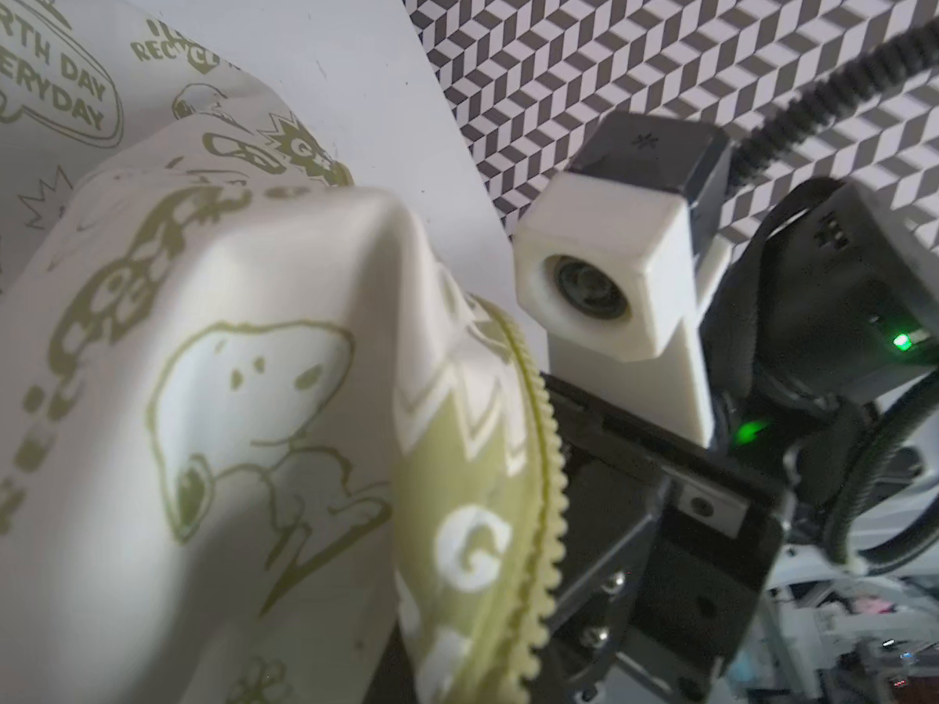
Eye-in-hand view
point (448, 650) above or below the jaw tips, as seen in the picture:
Below.
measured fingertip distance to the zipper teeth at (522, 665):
1.3 in.
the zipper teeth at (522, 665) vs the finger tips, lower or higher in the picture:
Lower.
